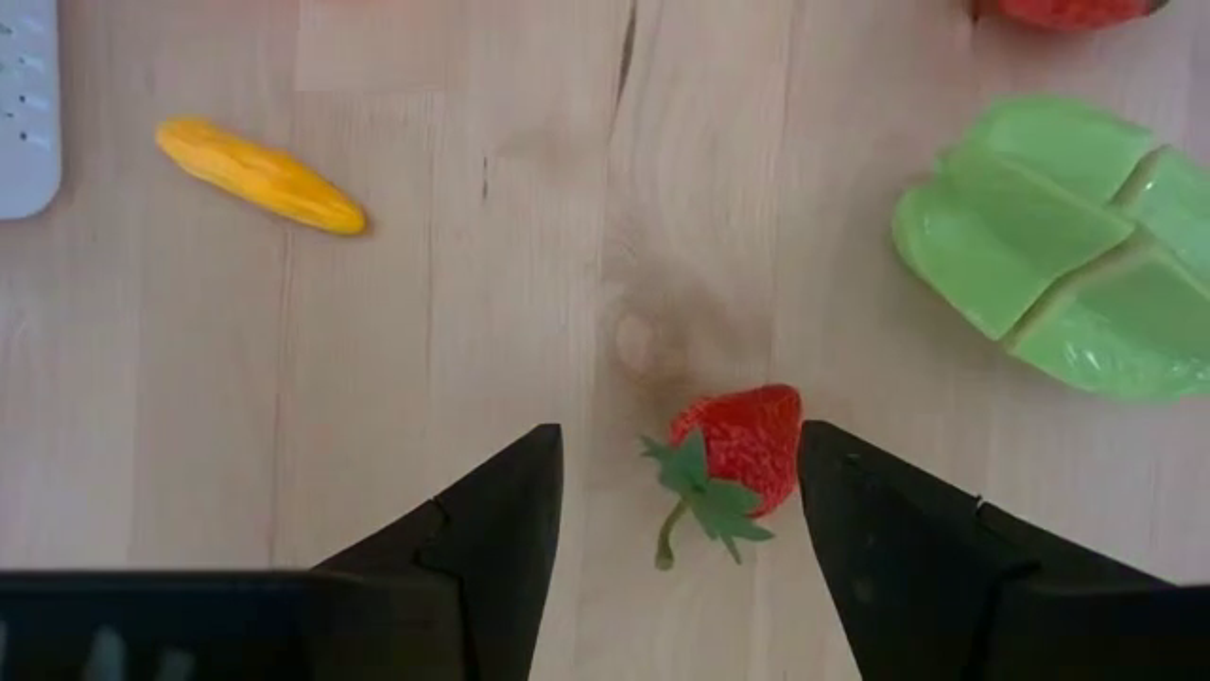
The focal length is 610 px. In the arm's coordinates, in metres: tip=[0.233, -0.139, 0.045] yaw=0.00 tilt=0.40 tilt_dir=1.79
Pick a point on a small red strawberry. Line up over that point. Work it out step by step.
Small red strawberry: at (728, 454)
Going straight down, the gripper lands at: (668, 434)
Error right in the picture ≈ 0.013 m
Error up in the picture ≈ -0.004 m
Picture right, in the arm's axes = (cos(yaw), sin(yaw)) = (cos(0.00), sin(0.00)) = (1.000, 0.000)
Picture up, in the arm's axes = (-sin(yaw), cos(yaw)) = (0.000, 1.000)
Move = error right × picture right + error up × picture up = 0.013 × (1.000, 0.000) + (-0.004) × (0.000, 1.000) = (0.013, -0.004) m
Target = tip + move = (0.233, -0.139) + (0.013, -0.004) = (0.246, -0.143) m
Distance to move = √(0.013² + (-0.004)²) = 0.014 m
Lined up before moving (within 0.02 m)? 0.014 < 0.02, so yes
